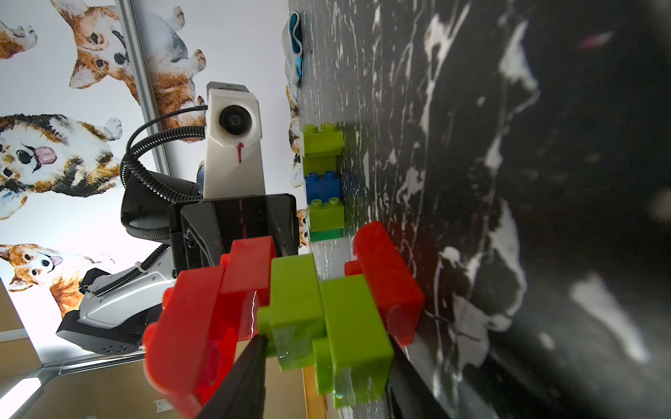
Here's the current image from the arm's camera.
How far are the fingers' ends from the lime green bricks at <338, 325>? I need it in mm. Leave out the unit. -> 25
